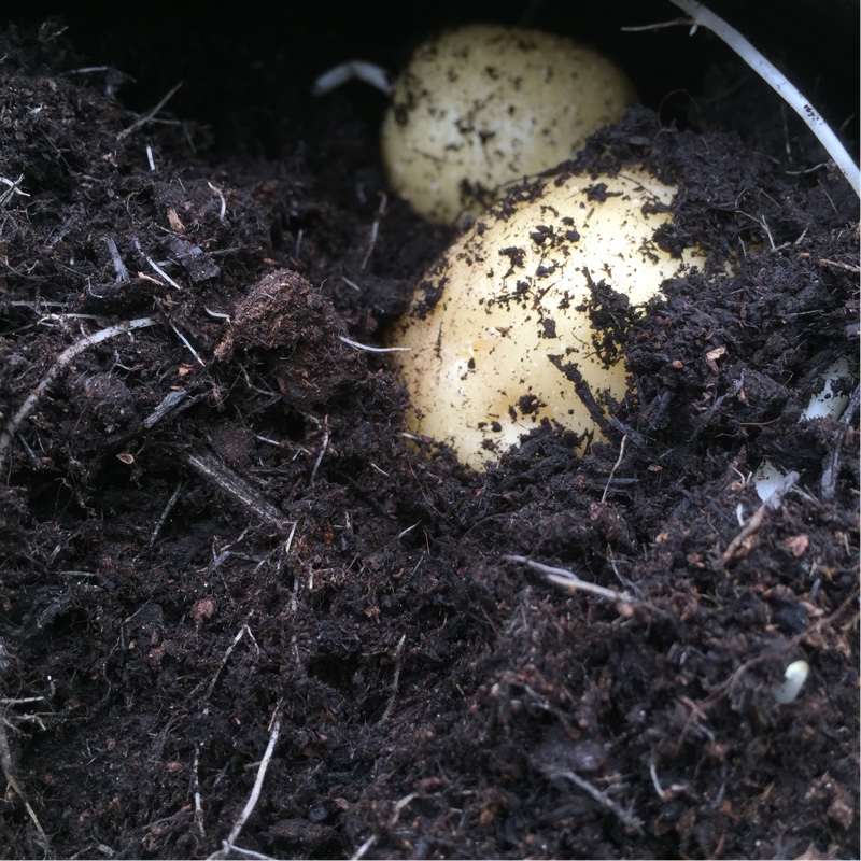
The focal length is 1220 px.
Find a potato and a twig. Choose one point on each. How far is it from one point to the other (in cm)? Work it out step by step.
Potato: pixel (530, 311), depth ≈ 24.4 cm
Twig: pixel (584, 586), depth ≈ 20.1 cm
Difference in the image plane ≈ 5.0 cm
Depth difference = 24.4 - 20.1 = 4.3 cm
Distance = √(difference in the image plane² + depth difference²) = √(5.0² + 4.3²) = 6.6 cm
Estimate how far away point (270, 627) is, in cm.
21.9
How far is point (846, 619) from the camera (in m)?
0.20
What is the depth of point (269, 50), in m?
0.32
